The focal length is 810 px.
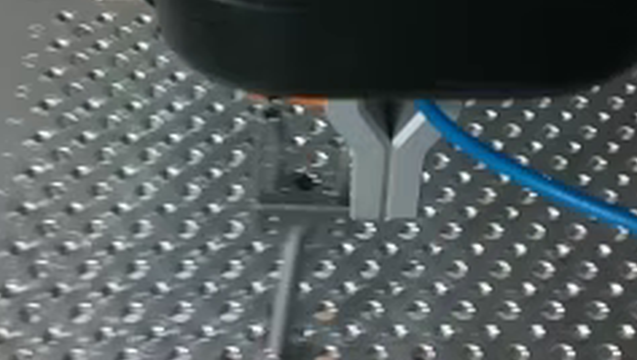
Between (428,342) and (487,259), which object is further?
(487,259)

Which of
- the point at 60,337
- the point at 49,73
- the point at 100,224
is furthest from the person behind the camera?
the point at 49,73

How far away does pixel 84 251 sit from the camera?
1.157 feet

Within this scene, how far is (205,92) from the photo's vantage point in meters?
0.41

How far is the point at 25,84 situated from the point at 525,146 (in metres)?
0.25

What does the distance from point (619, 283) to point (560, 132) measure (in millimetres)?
86

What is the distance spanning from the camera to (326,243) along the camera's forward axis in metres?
0.37

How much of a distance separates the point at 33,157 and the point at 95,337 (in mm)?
96

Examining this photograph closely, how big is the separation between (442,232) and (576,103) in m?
0.11

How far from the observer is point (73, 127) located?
0.39 meters

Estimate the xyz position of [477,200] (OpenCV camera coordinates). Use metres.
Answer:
(0.075, 0.010, 0.388)

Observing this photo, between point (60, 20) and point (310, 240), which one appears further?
point (60, 20)

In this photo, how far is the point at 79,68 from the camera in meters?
0.41

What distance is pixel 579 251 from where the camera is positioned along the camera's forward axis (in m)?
0.38

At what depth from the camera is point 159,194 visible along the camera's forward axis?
372 millimetres

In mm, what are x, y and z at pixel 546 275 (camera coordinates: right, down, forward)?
(103, 43, 369)

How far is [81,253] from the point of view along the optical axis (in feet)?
1.16

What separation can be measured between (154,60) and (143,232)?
10.1 centimetres

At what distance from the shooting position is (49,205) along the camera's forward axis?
1.194 feet

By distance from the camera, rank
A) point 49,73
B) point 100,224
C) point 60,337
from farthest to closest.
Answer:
point 49,73
point 100,224
point 60,337

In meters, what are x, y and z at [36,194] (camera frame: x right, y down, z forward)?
(-0.126, 0.007, 0.366)

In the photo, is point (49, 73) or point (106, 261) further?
point (49, 73)

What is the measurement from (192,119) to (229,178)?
0.04 metres
